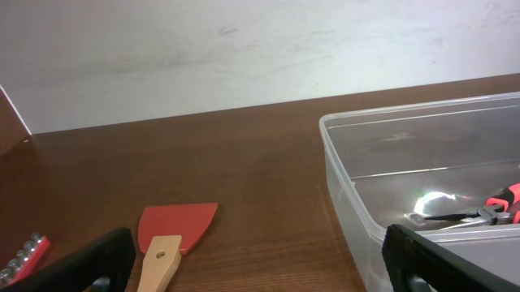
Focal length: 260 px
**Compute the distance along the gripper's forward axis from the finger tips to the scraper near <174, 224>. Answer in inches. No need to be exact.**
7in

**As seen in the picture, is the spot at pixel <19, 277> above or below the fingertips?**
below

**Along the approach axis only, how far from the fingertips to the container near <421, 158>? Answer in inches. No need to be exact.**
9in

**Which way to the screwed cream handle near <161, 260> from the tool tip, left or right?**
left

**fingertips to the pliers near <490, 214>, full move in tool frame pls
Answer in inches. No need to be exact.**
right by 9in, down by 4in, forward by 6in

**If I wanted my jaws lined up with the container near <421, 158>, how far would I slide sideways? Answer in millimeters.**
right by 215mm

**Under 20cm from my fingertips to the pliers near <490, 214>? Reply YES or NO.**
NO

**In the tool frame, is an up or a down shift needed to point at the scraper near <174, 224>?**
down

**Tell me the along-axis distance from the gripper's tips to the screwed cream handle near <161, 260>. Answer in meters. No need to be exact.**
0.12m

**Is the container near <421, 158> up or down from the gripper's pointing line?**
down

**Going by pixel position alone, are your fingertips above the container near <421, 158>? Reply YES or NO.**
NO

